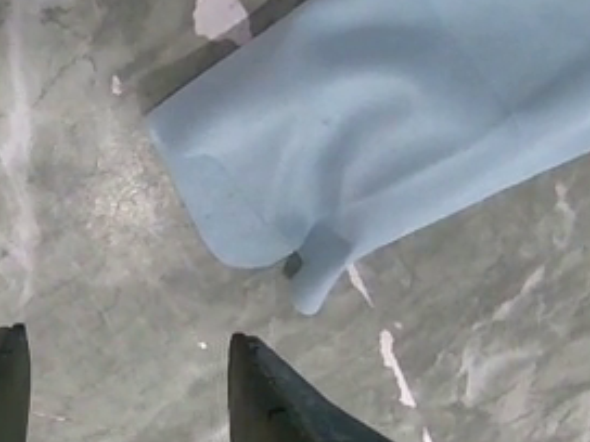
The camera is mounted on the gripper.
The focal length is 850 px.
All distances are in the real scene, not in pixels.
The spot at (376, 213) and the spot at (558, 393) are 9 cm apart.
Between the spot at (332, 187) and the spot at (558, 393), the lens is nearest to the spot at (332, 187).
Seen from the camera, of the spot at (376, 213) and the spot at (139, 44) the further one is the spot at (376, 213).
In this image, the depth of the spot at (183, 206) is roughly 20 cm.
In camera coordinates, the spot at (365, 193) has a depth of 21 cm.
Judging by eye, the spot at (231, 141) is 19 cm from the camera.
